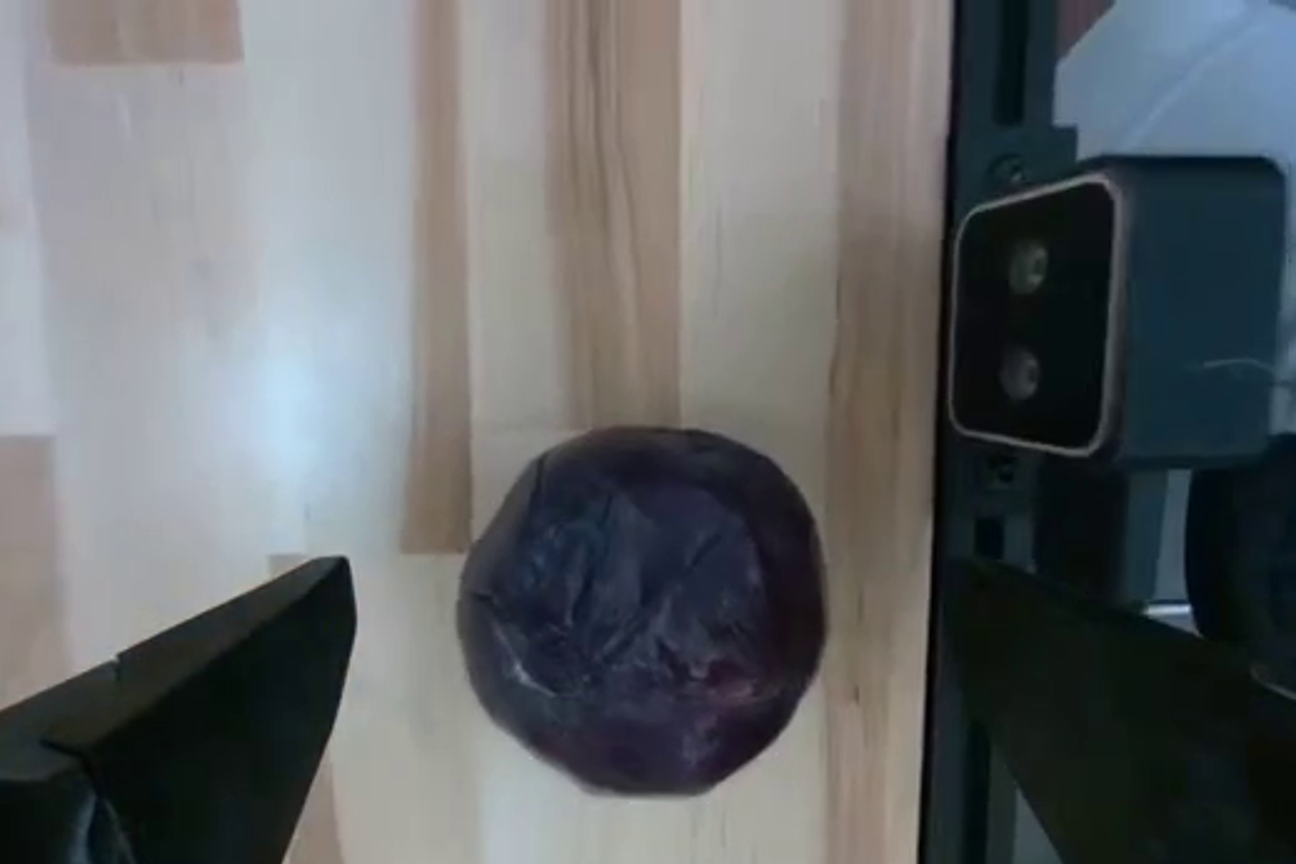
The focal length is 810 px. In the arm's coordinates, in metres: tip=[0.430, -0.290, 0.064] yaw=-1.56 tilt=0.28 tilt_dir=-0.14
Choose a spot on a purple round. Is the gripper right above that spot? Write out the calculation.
Purple round: pixel (643, 608)
Spot straight below the gripper: (643, 582)
Gap right in the picture ≈ 0.000 m
Gap up in the picture ≈ -0.004 m
Picture right, in the arm's axes = (cos(yaw), sin(yaw)) = (cos(-1.56), sin(-1.56)) = (0.011, -1.000)
Picture up, in the arm's axes = (-sin(yaw), cos(yaw)) = (1.000, 0.011)
Move = gap right × picture right + gap up × picture up = 0.000 × (0.011, -1.000) + (-0.004) × (1.000, 0.011) = (-0.004, 0.000) m
Goal = tip + move = (0.430, -0.290) + (-0.004, 0.000) = (0.426, -0.290) m
Distance to move = √((-0.004)² + 0.000²) = 0.004 m
Lined up (within 0.02 m)? 0.004 < 0.02, so yes
